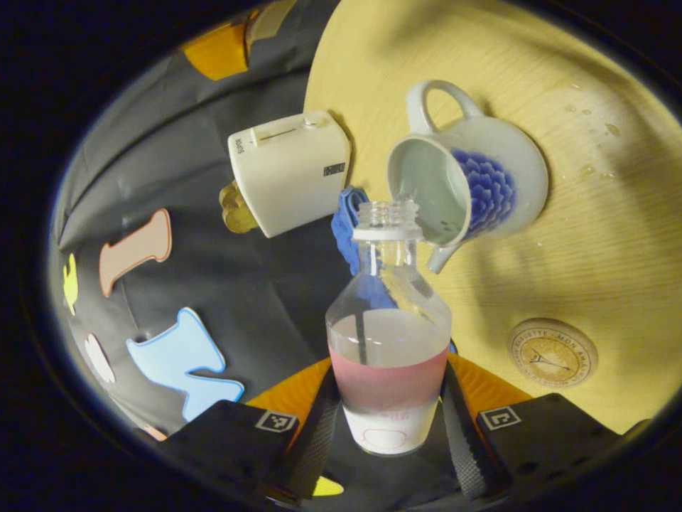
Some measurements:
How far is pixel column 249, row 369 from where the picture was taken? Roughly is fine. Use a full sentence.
The distance from the camera to pixel column 249, row 369 is 17 inches.

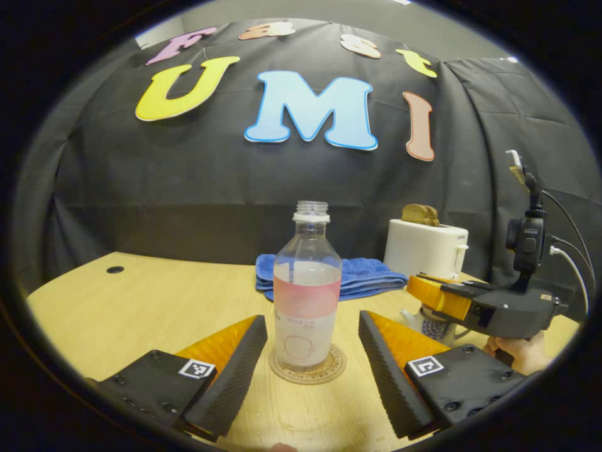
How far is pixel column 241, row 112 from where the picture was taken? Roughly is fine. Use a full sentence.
The distance from the camera to pixel column 241, row 112 is 16 inches.

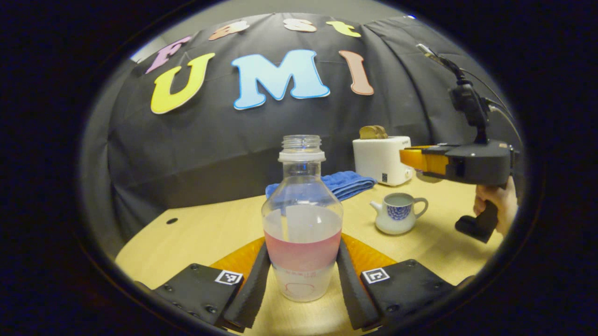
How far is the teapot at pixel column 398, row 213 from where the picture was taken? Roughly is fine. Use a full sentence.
The distance from the camera to the teapot at pixel column 398, row 213 is 8 inches.

